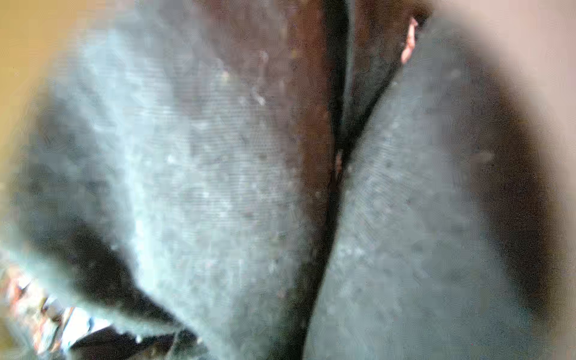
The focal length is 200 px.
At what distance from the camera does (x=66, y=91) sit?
1.92 inches

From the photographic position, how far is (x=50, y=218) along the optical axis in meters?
0.052

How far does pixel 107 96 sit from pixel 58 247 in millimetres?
41

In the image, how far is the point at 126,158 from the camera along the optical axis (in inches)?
2.05

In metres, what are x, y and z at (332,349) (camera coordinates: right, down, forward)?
(0.014, 0.047, 0.059)

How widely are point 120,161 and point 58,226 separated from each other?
0.024m

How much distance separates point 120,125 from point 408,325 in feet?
0.278

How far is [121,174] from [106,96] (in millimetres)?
18

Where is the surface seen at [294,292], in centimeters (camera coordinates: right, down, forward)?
(0.4, 4.0, 7.5)

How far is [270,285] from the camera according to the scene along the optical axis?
0.231ft

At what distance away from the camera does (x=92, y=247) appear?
0.057 m

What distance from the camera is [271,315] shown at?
72mm

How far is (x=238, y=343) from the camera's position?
7.3cm

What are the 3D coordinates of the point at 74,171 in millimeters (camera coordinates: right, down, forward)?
(-55, -2, 53)

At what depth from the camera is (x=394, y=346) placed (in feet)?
0.159

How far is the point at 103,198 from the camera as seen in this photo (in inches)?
2.16
